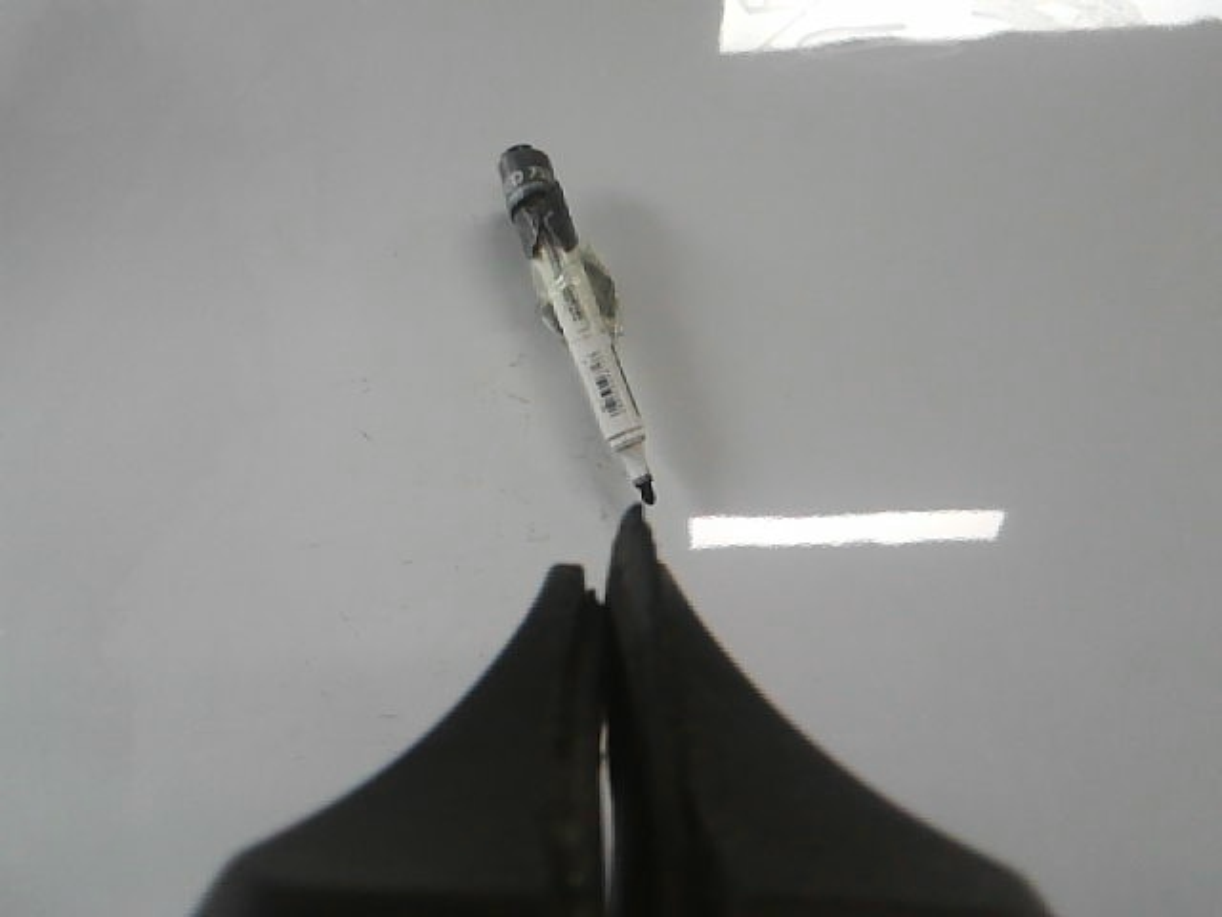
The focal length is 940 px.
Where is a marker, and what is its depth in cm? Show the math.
Pixel: (575, 287)
Endpoints: (526, 146), (645, 503)
Span in pixels = √((645 - 526)² + (503 - 146)²) = 376 px
Physical span ≈ 13.4 cm
Distance = focal length · physical span / span in pixels = 940 · 13.4 / 376 = 33.5 cm
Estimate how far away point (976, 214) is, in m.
0.358
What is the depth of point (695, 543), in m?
0.337
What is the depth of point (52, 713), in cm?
33.1
